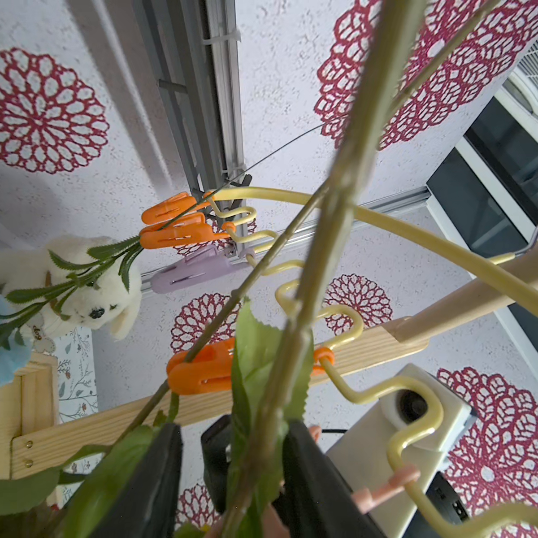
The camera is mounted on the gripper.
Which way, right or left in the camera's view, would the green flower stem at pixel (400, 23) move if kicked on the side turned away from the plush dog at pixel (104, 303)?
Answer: Left
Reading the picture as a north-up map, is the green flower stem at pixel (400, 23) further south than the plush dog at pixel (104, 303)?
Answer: No
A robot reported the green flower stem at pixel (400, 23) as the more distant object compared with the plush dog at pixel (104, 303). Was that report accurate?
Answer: No
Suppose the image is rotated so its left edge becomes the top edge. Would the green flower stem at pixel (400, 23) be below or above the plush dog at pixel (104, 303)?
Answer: Below
